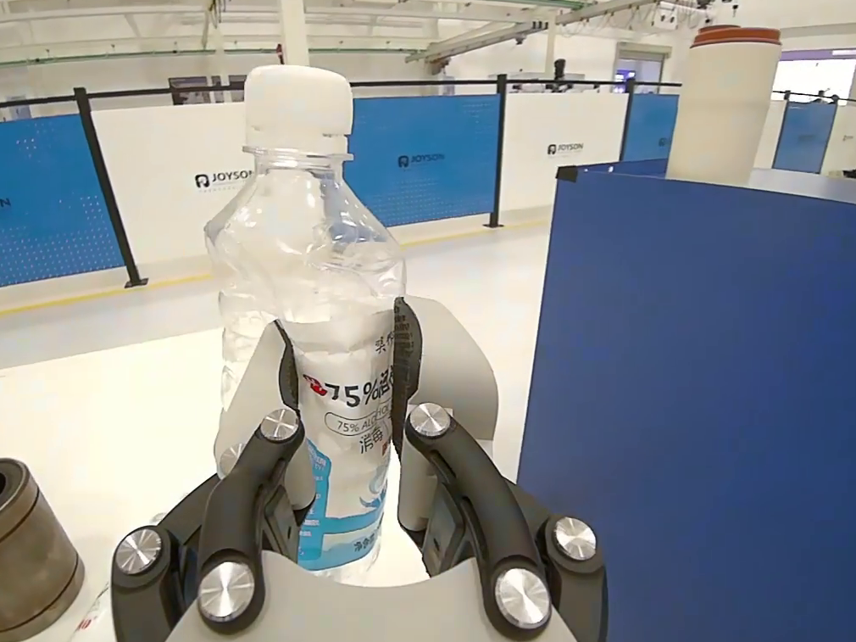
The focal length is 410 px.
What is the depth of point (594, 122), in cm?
341.4
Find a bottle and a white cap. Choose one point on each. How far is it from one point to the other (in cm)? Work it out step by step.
Bottle: at (298, 254), depth ≈ 10.3 cm
White cap: at (295, 107), depth ≈ 9.8 cm
Difference in the image plane ≈ 3.5 cm
Depth difference = 10.3 − 9.8 = 0.5 cm
Straight-line distance = √(difference in the image plane² + depth difference²) = √(3.5² + 0.5²) = 3.5 cm
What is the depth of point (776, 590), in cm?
31.3
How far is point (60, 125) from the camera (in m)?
2.233
